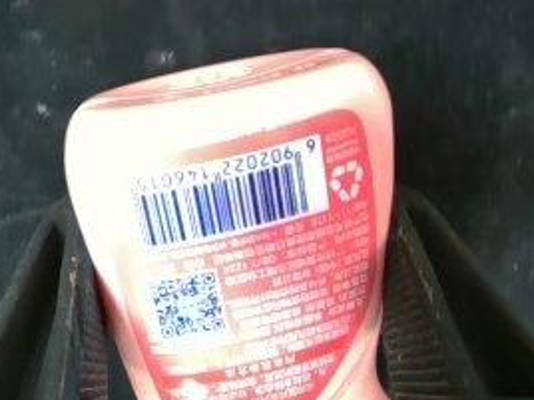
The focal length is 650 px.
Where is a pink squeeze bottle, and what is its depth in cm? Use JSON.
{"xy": [230, 154], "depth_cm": 9.4}
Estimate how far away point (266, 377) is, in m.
0.107
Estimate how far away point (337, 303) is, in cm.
10.6
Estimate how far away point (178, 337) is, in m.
0.104
